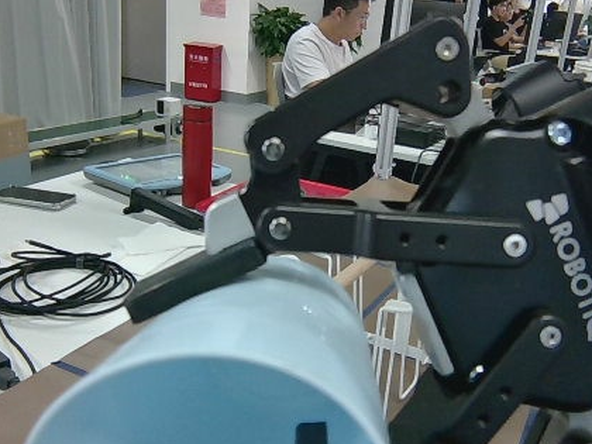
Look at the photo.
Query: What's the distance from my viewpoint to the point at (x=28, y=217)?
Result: The point at (x=28, y=217) sits about 1.308 m away.
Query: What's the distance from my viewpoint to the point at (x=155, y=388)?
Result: The point at (x=155, y=388) sits about 0.197 m away.
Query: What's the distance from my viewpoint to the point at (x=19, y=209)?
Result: The point at (x=19, y=209) sits about 1.346 m away.
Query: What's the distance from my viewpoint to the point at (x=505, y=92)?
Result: The point at (x=505, y=92) sits about 0.184 m away.
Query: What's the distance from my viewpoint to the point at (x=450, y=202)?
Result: The point at (x=450, y=202) sits about 0.163 m away.
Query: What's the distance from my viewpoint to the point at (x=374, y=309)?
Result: The point at (x=374, y=309) sits about 0.875 m away.
